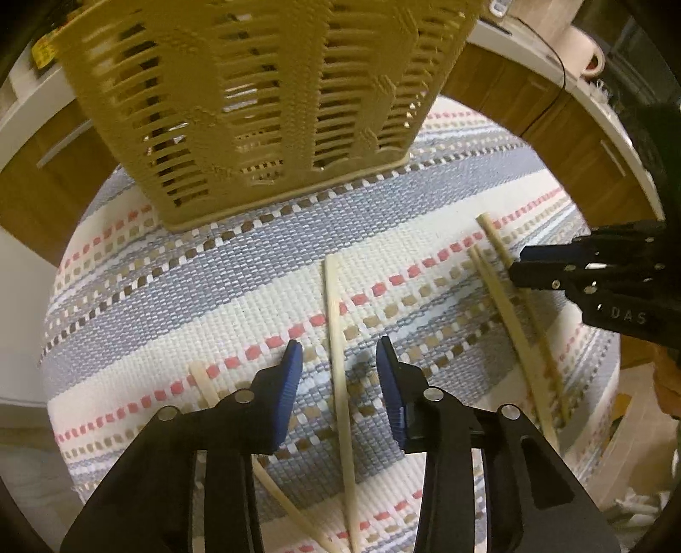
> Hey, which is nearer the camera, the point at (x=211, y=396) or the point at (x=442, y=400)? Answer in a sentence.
Between the point at (x=211, y=396) and the point at (x=442, y=400), the one closer to the camera is the point at (x=442, y=400).
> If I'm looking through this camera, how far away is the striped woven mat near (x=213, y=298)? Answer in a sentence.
The camera sees the striped woven mat near (x=213, y=298) at a depth of 13.5 centimeters.
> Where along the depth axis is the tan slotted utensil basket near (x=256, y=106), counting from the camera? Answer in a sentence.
From the viewpoint of this photo, the tan slotted utensil basket near (x=256, y=106) is 8.9 centimeters away.
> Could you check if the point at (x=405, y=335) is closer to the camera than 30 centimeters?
Yep.
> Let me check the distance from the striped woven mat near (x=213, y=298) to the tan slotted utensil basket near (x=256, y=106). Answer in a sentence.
The real-world distance between the striped woven mat near (x=213, y=298) and the tan slotted utensil basket near (x=256, y=106) is approximately 10.2 centimeters.
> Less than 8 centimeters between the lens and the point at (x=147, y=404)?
Nope.
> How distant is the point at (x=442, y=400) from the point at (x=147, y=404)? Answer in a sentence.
The vector from the point at (x=147, y=404) to the point at (x=442, y=400) has a length of 15.4 centimeters.
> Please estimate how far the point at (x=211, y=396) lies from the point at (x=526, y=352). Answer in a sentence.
distance from the point at (x=211, y=396) to the point at (x=526, y=352) is roughly 20.5 centimeters
